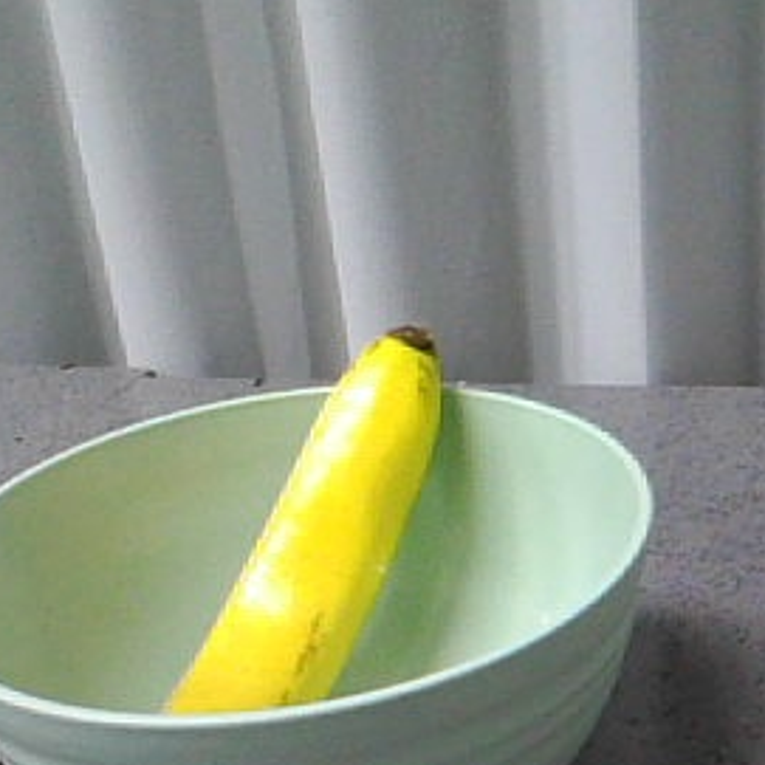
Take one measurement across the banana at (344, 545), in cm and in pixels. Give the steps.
Real span: about 3.8 cm
Edges: (275, 509), (385, 566)
Apparent span = sqrt((385 - 275)^2 + (566 - 509)^2) = 124 px
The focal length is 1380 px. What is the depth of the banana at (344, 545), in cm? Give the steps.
Depth = focal length * real span / apparent span = 1380 * 3.8 / 124 = 42.3 cm
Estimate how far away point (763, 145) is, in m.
0.681
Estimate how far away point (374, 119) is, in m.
0.698
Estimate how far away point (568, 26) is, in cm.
66.2
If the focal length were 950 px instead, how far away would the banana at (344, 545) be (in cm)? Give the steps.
Depth = focal length * real span / apparent span = 950 * 3.8 / 124 = 29.1 cm
